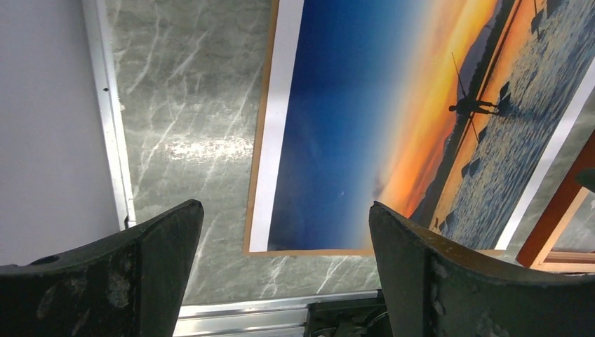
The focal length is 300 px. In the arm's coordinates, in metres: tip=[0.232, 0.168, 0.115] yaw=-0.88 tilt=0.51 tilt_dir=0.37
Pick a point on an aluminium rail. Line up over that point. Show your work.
Aluminium rail: at (239, 309)
Where the gripper would land: (266, 141)
Error right in the image ≈ -0.033 m
Error up in the image ≈ -0.186 m
Image right, in the arm's axes = (cos(yaw), sin(yaw)) = (cos(-0.88), sin(-0.88)) = (0.637, -0.771)
Image up, in the arm's axes = (-sin(yaw), cos(yaw)) = (0.771, 0.637)
Move = error right × image right + error up × image up = -0.033 × (0.637, -0.771) + (-0.186) × (0.771, 0.637) = (-0.164, -0.093) m
New position = tip + move = (0.232, 0.168) + (-0.164, -0.093) = (0.068, 0.075) m
Distance to move = √((-0.164)² + (-0.093)²) = 0.189 m
Already lined up (within 0.02 m)? 0.189 ≥ 0.02, so no
